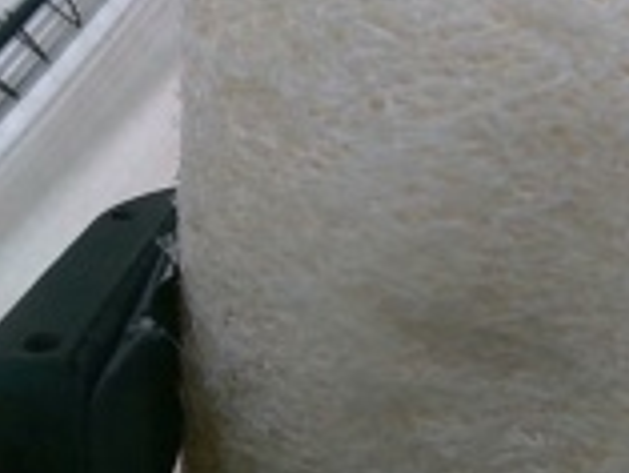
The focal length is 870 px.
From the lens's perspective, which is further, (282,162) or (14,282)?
(14,282)

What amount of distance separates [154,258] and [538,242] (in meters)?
0.039

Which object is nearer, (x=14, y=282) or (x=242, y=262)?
(x=242, y=262)

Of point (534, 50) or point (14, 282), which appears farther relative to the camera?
point (14, 282)

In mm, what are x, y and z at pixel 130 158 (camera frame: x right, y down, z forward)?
(-54, -24, 265)

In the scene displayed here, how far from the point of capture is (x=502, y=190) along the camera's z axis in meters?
0.067

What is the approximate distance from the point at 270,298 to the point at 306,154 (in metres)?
0.013

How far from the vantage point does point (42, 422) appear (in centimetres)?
6.8

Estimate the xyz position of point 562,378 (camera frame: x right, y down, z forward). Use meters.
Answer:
(0.020, 0.011, 0.069)

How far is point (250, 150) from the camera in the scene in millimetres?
73

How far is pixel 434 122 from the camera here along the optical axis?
66 mm

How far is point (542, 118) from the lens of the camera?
6.5cm

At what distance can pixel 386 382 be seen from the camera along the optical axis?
0.235 feet

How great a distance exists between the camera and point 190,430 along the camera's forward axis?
3.32 inches

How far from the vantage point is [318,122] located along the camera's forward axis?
0.069 metres

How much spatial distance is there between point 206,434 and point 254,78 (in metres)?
0.033

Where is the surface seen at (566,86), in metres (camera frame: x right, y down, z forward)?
(0.019, -0.011, 0.064)

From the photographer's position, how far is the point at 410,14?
0.065 metres

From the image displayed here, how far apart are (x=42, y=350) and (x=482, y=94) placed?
40mm

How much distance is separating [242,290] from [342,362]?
0.011m

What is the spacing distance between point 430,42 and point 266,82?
14mm
